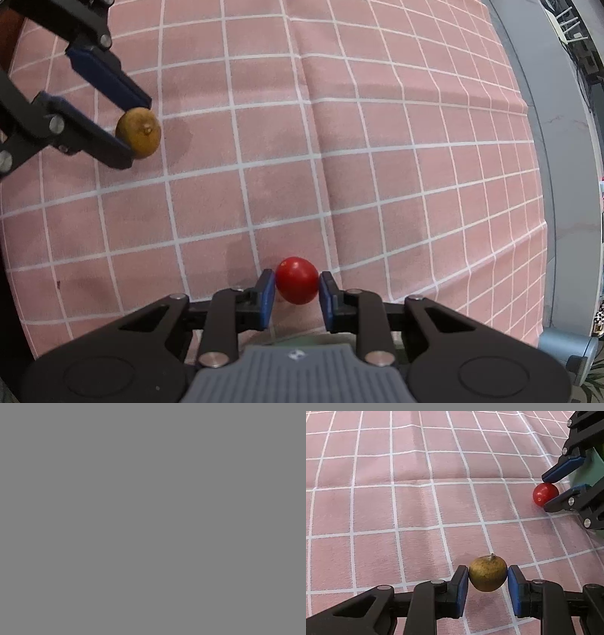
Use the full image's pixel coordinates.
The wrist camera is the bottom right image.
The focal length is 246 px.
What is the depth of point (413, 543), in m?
0.193
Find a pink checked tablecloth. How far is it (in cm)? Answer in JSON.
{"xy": [357, 457], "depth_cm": 22.4}
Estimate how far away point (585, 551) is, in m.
0.246
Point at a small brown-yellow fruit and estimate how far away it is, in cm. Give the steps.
Position in the image: (488, 573)
Edges: (483, 556), (493, 591)
Size in pixels = √((493 - 483)² + (591 - 556)²) = 36 px
True size ≈ 2.5 cm
Depth = focal length · true size / size in pixels = 246 · 2.5 / 36 = 17.1 cm
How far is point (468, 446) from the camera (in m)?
0.281
